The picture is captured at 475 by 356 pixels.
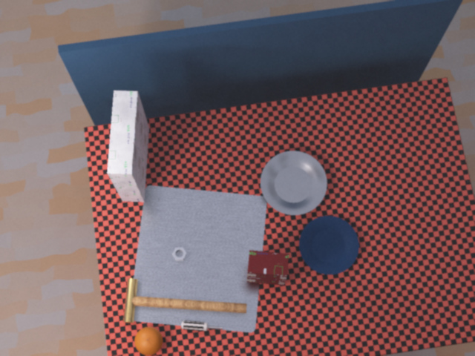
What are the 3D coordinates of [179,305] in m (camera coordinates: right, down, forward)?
(-0.145, 0.324, 2.149)

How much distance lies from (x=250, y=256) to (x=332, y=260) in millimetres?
268

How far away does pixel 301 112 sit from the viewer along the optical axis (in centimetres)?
231.3

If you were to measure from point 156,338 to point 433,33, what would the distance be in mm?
1105

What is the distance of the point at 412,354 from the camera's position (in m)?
2.75

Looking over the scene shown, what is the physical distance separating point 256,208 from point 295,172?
0.14 metres

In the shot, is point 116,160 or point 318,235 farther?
point 318,235

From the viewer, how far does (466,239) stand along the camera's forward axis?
7.282ft

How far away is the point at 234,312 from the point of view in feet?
7.07

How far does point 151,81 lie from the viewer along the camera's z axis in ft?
7.75

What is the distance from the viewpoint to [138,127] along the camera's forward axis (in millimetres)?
2069

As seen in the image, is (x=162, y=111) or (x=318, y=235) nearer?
(x=318, y=235)

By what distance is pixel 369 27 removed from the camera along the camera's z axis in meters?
2.23

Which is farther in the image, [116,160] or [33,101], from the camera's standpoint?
[33,101]

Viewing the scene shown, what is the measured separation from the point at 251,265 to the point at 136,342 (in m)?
0.35

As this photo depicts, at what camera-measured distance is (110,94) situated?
2412mm

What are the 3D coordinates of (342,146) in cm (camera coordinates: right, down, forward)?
(28.2, -8.5, 228.7)
